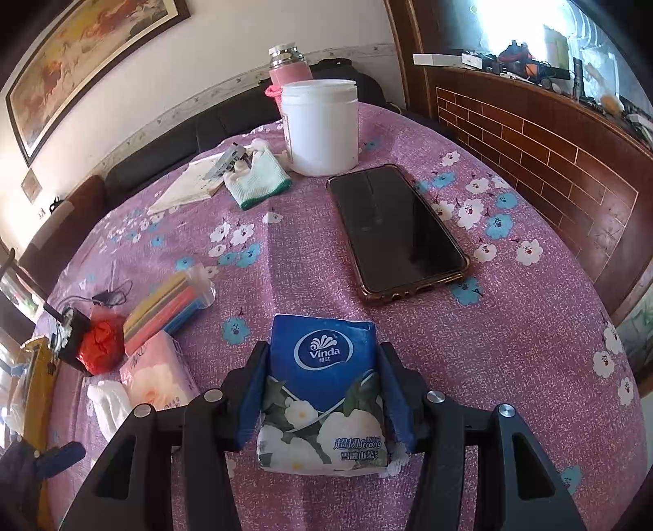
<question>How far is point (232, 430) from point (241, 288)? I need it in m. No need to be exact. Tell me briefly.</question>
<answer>Straight-line distance, point (232, 430) to point (241, 288): 0.14 m.</answer>
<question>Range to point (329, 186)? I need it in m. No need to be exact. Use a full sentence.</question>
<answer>Point (329, 186) is at a depth of 0.24 m.</answer>
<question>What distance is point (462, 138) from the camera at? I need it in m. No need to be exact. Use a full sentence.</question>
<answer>The distance between the lens and point (462, 138) is 0.80 m.</answer>
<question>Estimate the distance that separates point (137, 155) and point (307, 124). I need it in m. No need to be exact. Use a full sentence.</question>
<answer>A string stretched from point (137, 155) to point (307, 124) would measure 1.62 m.</answer>
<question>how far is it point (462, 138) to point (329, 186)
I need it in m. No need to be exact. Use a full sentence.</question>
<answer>A straight line from point (462, 138) to point (329, 186) would be 0.95 m long.</answer>
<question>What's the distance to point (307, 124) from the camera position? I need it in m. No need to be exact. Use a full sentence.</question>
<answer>Point (307, 124) is at a depth of 0.22 m.</answer>
